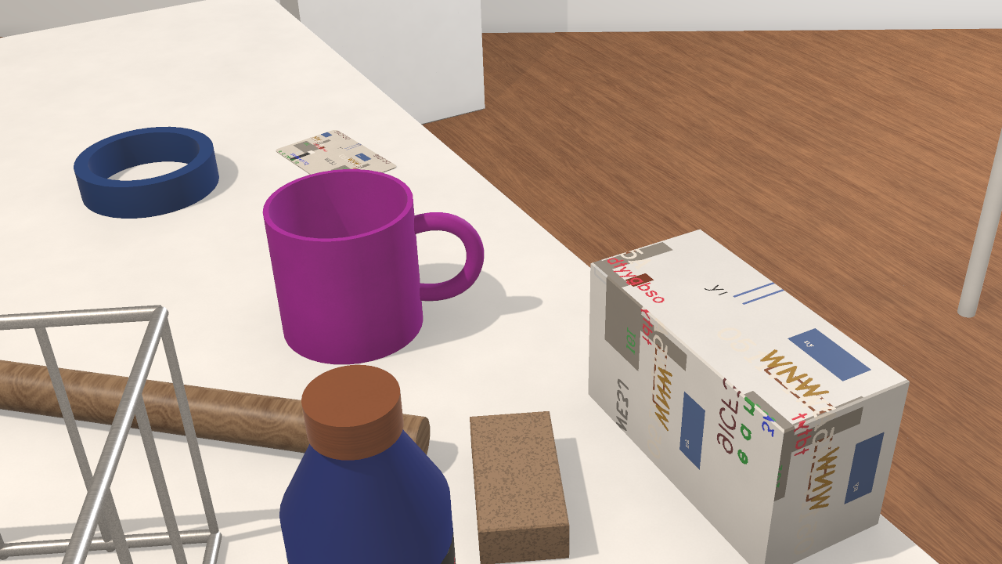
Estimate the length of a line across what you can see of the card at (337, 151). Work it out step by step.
Actual size ≈ 7.1 cm
Edges: (278, 153), (373, 151)
Size in pixels = √((373 - 278)² + (153 - 151)²) = 95 px
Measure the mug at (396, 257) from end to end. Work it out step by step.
Actual size ≈ 11.3 cm
Edges: (274, 279), (482, 243)
Size in pixels = √((482 - 274)² + (279 - 243)²) = 211 px
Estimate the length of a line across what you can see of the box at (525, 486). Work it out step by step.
Actual size ≈ 3.8 cm
Edges: (474, 490), (561, 484)
Size in pixels = √((561 - 474)² + (490 - 484)²) = 87 px
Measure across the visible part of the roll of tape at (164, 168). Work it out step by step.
Actual size ≈ 9.2 cm
Edges: (78, 186), (215, 158)
Size in pixels = √((215 - 78)² + (186 - 158)²) = 140 px
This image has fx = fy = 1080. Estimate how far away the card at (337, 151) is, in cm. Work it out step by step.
Distance = focal length × actual size / size in pixels = 1080 × 7.1 / 95 = 80.7 cm
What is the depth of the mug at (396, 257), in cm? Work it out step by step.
Distance = focal length × actual size / size in pixels = 1080 × 11.3 / 211 = 57.8 cm
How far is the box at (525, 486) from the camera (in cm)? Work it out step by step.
Distance = focal length × actual size / size in pixels = 1080 × 3.8 / 87 = 47.2 cm
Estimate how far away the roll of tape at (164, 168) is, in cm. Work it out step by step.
Distance = focal length × actual size / size in pixels = 1080 × 9.2 / 140 = 71.0 cm
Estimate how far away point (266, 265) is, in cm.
67.3
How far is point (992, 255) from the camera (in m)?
1.929
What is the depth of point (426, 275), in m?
0.659
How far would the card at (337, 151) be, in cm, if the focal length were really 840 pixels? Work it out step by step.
Distance = focal length × actual size / size in pixels = 840 × 7.1 / 95 = 62.8 cm
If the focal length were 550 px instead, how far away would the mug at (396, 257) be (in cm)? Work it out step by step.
Distance = focal length × actual size / size in pixels = 550 × 11.3 / 211 = 29.5 cm
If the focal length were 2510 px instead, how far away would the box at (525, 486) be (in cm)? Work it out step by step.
Distance = focal length × actual size / size in pixels = 2510 × 3.8 / 87 = 109.6 cm
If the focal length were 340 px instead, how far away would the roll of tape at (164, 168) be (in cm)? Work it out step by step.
Distance = focal length × actual size / size in pixels = 340 × 9.2 / 140 = 22.3 cm
